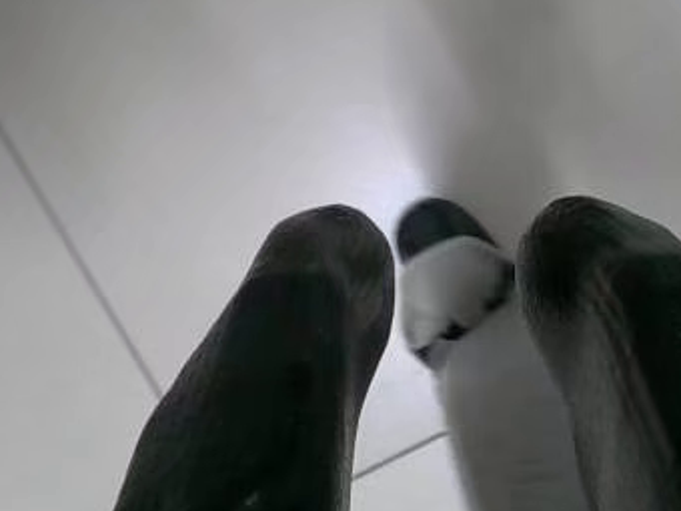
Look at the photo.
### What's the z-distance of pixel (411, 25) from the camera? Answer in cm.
Somewhere near 60.7 cm.

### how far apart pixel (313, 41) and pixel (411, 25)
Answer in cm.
roughly 7.6 cm

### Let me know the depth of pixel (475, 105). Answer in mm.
Approximately 611 mm.

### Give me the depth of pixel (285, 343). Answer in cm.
It's about 7.0 cm away.

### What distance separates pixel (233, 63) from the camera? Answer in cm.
63.3 cm from the camera.

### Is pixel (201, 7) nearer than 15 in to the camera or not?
No

